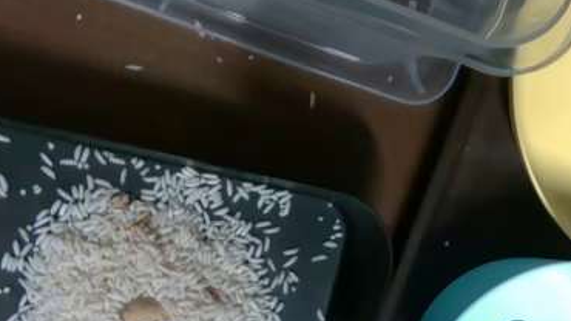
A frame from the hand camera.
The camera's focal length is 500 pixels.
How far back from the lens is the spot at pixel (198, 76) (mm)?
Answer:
209 mm
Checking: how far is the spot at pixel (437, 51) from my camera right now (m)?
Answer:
0.207 m
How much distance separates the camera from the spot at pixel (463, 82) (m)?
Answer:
0.213 m
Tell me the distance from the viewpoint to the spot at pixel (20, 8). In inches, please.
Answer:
8.0 in
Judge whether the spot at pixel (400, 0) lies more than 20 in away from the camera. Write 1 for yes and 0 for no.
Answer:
0
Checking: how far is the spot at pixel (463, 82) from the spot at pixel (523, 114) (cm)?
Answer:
3.0 cm
